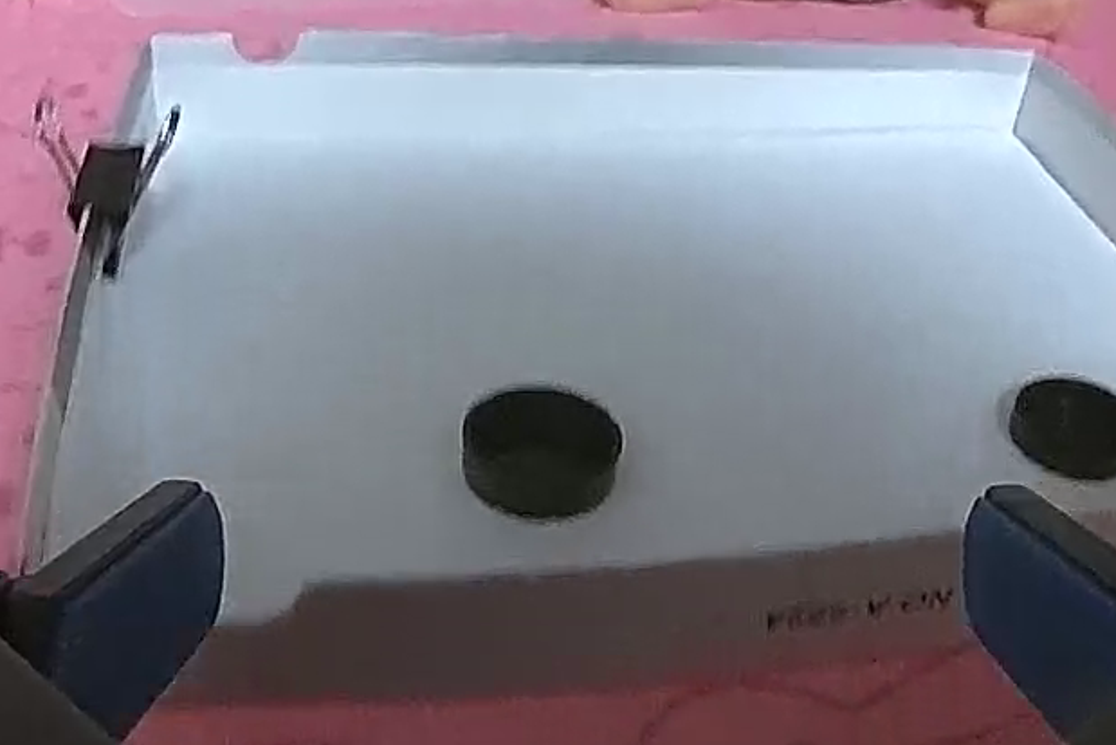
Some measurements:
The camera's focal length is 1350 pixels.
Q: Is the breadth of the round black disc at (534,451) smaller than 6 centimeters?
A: yes
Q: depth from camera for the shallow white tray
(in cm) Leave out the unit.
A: 37.3
